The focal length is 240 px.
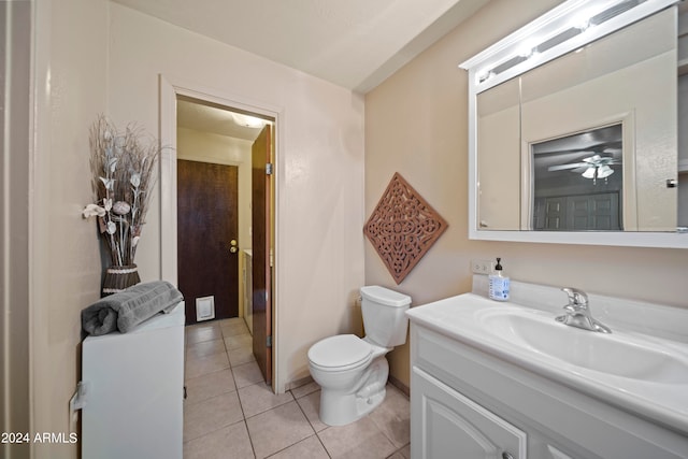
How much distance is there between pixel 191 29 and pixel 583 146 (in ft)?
7.02

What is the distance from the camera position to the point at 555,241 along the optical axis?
39.0 inches

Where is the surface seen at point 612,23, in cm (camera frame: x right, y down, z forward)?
(99, -76, 88)

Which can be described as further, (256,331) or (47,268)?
(256,331)

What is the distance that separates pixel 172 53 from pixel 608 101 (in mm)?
2147

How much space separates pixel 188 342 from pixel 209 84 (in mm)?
2413

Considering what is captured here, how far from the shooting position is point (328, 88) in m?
1.95

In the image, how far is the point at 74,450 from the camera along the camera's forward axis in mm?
855

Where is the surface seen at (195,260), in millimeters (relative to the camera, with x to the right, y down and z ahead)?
(-1779, 373, 2852)

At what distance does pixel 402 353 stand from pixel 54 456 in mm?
1681

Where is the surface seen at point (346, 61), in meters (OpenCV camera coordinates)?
(0.02, -1.21, 1.71)

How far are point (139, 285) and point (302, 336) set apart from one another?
1.13 m

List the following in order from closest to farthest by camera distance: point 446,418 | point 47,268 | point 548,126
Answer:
point 47,268
point 446,418
point 548,126

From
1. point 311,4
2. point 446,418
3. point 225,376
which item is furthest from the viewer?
point 225,376

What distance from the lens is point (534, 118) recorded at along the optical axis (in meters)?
1.09

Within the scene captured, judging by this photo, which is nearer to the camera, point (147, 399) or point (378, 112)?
point (147, 399)

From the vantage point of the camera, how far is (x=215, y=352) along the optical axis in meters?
2.29

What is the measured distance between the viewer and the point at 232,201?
3.10m

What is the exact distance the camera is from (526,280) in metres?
1.12

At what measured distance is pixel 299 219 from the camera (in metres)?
1.83

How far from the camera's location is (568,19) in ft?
3.20

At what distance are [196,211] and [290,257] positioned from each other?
1799 millimetres

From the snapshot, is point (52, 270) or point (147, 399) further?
point (147, 399)
